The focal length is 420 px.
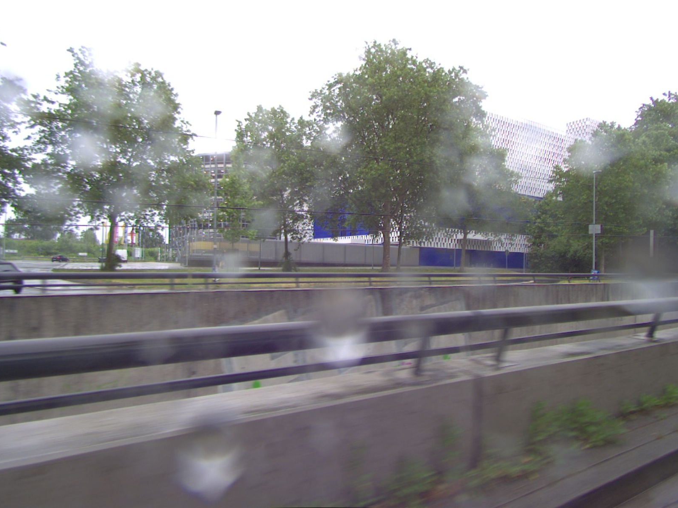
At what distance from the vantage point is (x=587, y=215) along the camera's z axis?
4534 cm

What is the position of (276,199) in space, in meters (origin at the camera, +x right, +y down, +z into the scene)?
(-6.01, -5.04, 40.01)

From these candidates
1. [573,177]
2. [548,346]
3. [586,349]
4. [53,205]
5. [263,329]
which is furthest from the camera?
[573,177]

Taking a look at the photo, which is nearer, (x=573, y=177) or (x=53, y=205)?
(x=53, y=205)

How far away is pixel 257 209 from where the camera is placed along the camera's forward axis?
38.6 meters

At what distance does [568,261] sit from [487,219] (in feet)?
42.9

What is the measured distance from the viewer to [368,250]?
60884 mm

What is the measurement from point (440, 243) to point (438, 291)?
187ft

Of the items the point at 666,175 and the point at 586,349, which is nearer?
the point at 586,349

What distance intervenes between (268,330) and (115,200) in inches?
978

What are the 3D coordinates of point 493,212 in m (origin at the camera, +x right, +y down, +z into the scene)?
(20.21, -5.20, 55.65)

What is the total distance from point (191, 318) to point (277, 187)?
33.5 meters

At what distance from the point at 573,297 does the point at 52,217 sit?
104 ft

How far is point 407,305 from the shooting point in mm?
12796

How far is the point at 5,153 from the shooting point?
32065 millimetres

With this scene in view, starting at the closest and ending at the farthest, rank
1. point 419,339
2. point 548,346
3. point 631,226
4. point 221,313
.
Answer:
point 221,313, point 419,339, point 548,346, point 631,226

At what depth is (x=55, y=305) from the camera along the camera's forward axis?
7881 mm

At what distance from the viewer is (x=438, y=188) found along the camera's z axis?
36.4 metres

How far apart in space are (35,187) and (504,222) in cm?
5016

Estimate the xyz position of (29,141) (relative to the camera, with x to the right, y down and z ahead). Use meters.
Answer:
(-23.84, -8.31, 31.37)

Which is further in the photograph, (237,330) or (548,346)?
(548,346)

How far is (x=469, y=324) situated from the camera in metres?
14.3

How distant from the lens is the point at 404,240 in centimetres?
5464
